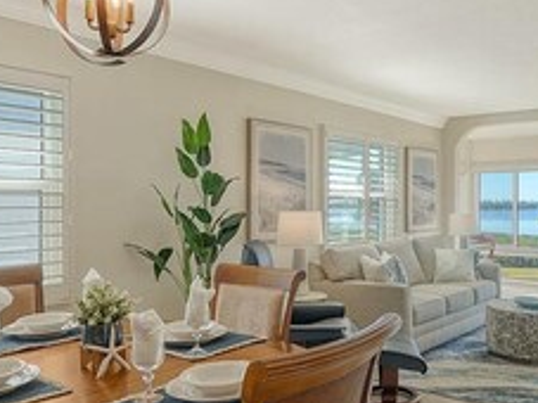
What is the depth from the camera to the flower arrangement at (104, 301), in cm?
172.7
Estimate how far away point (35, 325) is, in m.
2.088
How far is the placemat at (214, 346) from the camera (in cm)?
200.9
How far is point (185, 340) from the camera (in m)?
2.031
